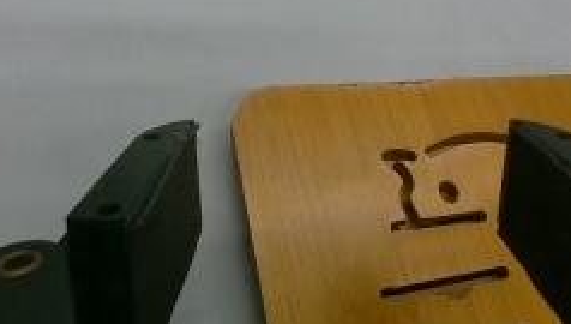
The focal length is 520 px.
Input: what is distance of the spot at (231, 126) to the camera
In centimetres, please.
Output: 13.7
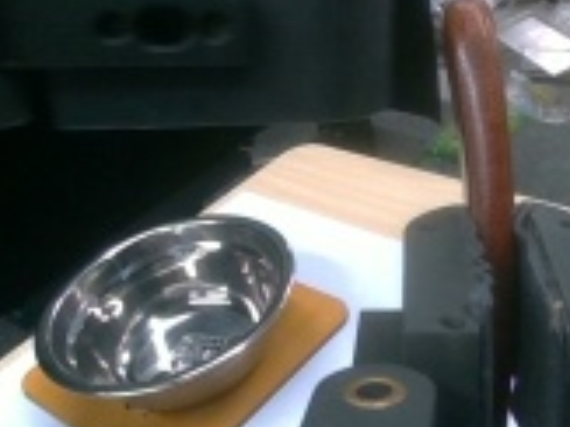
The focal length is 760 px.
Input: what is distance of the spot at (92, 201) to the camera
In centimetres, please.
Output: 137.2
